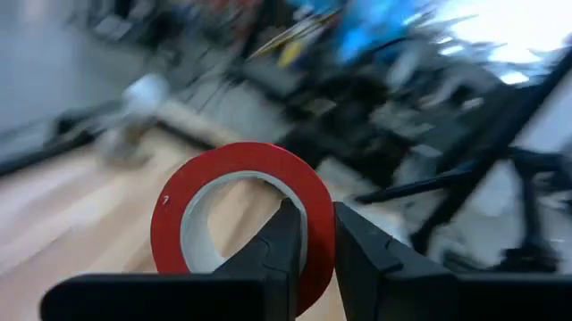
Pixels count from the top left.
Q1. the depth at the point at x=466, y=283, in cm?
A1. ~3.5 cm

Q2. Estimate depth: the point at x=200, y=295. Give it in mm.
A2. ~36 mm

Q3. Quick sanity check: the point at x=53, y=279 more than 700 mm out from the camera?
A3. No

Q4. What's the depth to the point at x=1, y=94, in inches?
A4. ~74.6 in

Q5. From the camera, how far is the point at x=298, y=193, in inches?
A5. ~3.9 in

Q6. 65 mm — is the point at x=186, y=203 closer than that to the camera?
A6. No

